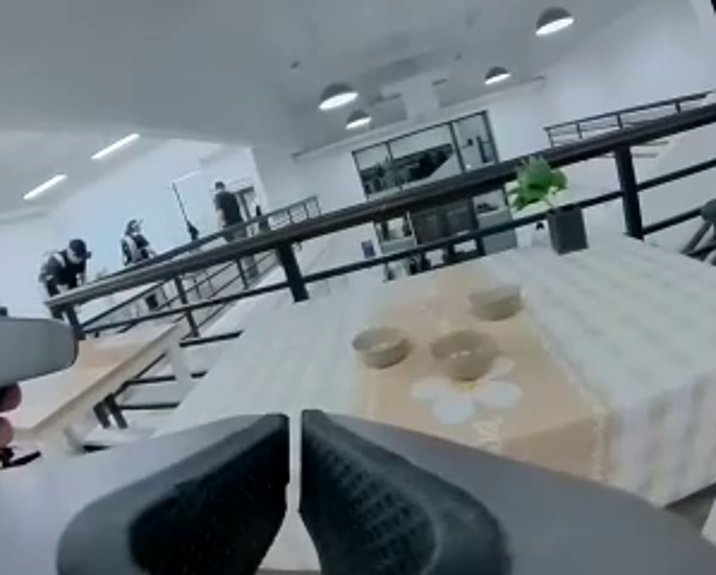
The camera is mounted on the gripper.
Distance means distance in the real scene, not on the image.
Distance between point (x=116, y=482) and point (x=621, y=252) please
My estimate is 108.7 centimeters.

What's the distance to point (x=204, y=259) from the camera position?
Roughly 130.3 centimeters.

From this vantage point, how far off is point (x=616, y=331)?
Roughly 57.8 centimeters.

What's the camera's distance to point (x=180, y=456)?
7.8 centimeters, roughly.

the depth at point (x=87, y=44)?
170.4 centimeters.

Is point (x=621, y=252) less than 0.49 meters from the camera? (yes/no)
no

